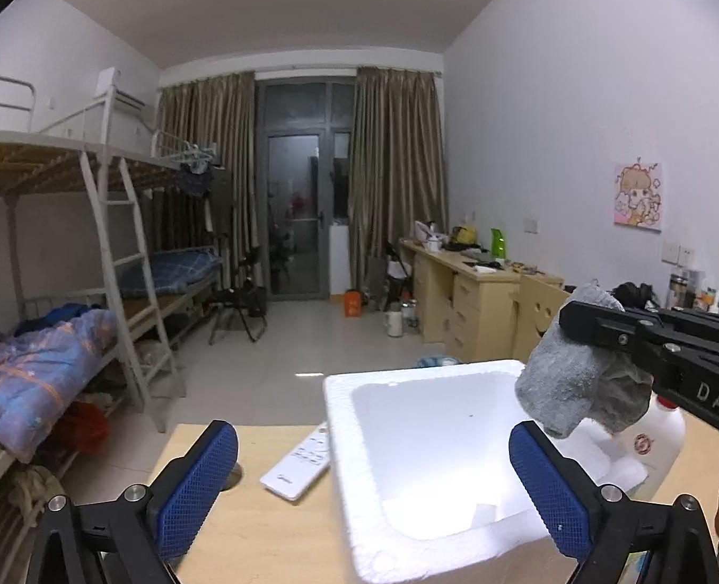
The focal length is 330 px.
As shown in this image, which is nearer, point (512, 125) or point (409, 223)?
point (512, 125)

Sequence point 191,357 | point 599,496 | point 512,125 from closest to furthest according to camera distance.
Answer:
point 599,496 → point 512,125 → point 191,357

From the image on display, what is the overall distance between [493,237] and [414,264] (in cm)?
75.1

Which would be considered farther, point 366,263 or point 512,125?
point 366,263

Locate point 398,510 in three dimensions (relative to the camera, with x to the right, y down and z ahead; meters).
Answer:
(0.034, 0.198, 0.248)

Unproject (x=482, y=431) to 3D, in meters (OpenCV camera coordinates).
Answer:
(0.110, 0.122, 0.257)

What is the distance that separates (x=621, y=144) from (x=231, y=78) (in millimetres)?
3634

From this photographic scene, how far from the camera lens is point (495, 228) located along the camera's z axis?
2.398 metres

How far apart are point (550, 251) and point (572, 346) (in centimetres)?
190.5

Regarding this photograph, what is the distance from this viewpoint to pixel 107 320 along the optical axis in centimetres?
118.2

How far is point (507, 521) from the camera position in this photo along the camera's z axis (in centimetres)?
10.6

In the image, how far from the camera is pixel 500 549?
9.2 cm

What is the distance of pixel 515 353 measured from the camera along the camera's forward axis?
3.746 feet

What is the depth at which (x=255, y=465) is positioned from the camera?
0.338 meters

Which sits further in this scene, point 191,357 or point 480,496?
point 191,357

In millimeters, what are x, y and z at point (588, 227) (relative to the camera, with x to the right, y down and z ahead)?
(1163, -369, 1354)

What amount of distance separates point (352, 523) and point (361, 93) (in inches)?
148.83

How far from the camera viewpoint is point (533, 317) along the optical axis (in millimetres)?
1010

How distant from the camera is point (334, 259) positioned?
361.2cm

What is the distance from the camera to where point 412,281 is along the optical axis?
293.8 cm

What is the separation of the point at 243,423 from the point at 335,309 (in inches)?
78.09

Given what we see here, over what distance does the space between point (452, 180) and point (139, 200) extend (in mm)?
3342

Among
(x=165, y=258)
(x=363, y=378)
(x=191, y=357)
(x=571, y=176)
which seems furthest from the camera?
(x=165, y=258)
